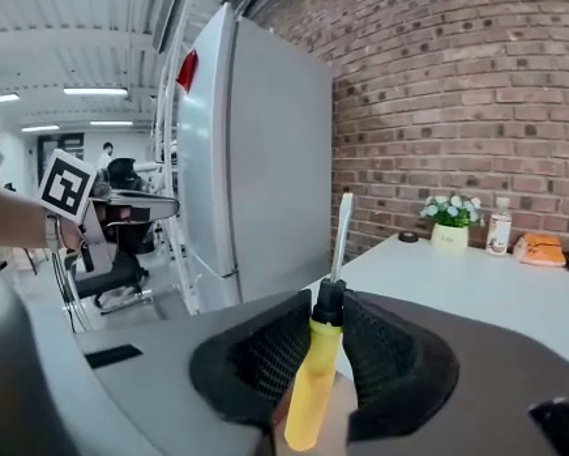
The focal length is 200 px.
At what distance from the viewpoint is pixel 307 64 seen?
629 mm

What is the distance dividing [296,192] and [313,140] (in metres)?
0.23

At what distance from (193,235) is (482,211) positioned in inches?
41.21

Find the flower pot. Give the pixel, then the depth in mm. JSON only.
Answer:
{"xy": [449, 224], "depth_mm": 480}

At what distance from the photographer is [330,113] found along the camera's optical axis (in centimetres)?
78.0

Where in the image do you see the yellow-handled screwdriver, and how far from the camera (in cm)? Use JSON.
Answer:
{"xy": [317, 365], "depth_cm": 11.4}

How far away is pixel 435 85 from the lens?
1.487 ft

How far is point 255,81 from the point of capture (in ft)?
1.72

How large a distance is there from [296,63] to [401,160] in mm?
559

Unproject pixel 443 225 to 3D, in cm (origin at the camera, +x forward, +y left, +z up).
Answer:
(50.0, -49.5, -0.7)

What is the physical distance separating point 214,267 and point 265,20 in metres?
1.87

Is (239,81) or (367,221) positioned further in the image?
(367,221)

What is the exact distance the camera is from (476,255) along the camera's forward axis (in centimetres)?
42.2

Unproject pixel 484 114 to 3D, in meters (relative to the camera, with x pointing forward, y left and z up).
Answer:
(0.357, -0.623, 0.348)

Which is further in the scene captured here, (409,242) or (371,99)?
(371,99)

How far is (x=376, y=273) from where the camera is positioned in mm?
451

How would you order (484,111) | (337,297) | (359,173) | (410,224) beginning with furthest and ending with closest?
(359,173) > (410,224) > (484,111) > (337,297)

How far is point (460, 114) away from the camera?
0.42m

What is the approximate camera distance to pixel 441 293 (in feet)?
1.08
